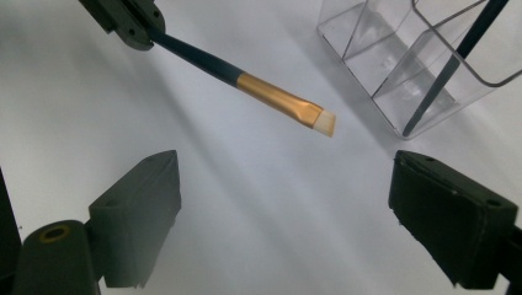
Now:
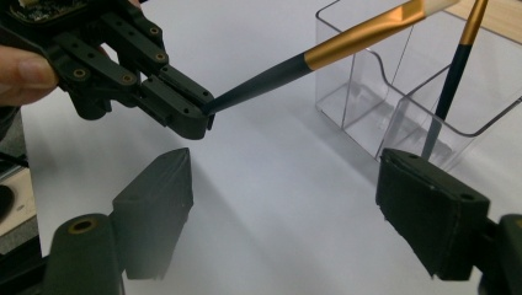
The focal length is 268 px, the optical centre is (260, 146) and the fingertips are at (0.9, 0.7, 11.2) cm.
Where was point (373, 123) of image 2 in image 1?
[377, 58]
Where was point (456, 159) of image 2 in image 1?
[458, 112]
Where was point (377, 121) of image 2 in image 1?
[382, 55]
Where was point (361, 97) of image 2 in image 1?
[371, 26]
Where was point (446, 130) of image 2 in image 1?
[464, 74]
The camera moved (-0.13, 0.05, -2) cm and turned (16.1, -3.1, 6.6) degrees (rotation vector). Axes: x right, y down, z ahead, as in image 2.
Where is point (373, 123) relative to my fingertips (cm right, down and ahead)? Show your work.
Same point in image 1: (377, 58)
Lens distortion: small
Corrected for the turn = (377, 58) rotated by (-16.1, 3.1, -6.6) degrees = (381, 122)
Shift in x = 381 - 373 = 8 px, too small to triangulate
Estimated depth ≈ 20.4 cm
Right of the camera = (x - centre x) * depth / focal length = (373 - 260) * 20.4 / 268 = 8.6 cm
Down from the camera = (y - centre y) * depth / focal length = (123 - 146) * 20.4 / 268 = -1.8 cm
From the fingertips = (right, down, depth) - fingertips = (8.6, -1.8, 20.4) - (0.9, 0.7, 11.2) = (7.7, -2.5, 9.2) cm
Is that point where the fingertips would close? no
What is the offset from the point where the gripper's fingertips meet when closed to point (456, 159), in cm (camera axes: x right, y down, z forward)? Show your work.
Same point in image 1: (458, 112)
Lens distortion: small
Corrected for the turn = (458, 112) rotated by (-16.1, 3.1, -6.6) degrees = (479, 163)
Shift in x = 479 - 456 = 23 px
Pixels from centre = 479 - 260 = 219 px
Depth = (focal length * move right - pixels from centre * move ahead) / shift = (268 * (-0.13) - 219 * (-2)) / 23 = (-34.84 - (-438)) / 23 = 403.16 / 23 = 17.5 cm
Right of the camera = (x - centre x) * depth / focal length = (456 - 260) * 17.5 / 268 = 12.8 cm
Down from the camera = (y - centre y) * depth / focal length = (159 - 146) * 17.5 / 268 = 0.8 cm
From the fingertips = (right, down, depth) - fingertips = (12.8, 0.8, 17.5) - (0.9, 0.7, 11.2) = (11.9, 0.1, 6.3) cm
Is that point where the fingertips would close? no
